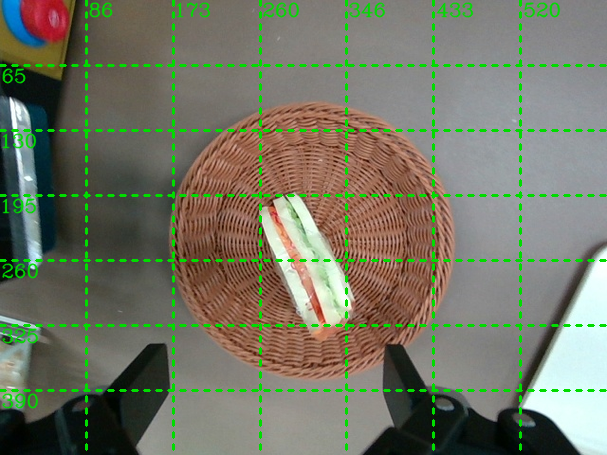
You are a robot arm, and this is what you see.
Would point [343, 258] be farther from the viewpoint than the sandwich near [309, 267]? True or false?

True.

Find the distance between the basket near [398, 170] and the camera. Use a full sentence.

The basket near [398, 170] lies at roughly 37.1 cm from the camera.

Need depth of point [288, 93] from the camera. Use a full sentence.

In camera coordinates, point [288, 93] has a depth of 39.9 cm.

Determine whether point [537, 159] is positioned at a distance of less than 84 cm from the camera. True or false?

True.

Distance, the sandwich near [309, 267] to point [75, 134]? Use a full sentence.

Going straight from the sandwich near [309, 267] to point [75, 134] covers 31.9 cm.

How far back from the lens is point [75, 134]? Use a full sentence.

The photo places point [75, 134] at a depth of 42.3 cm.

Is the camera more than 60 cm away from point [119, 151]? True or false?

False.

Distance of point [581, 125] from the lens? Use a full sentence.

Point [581, 125] is at a depth of 38.7 cm.

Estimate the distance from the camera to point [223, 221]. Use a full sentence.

Point [223, 221] lies at roughly 42.1 cm from the camera.

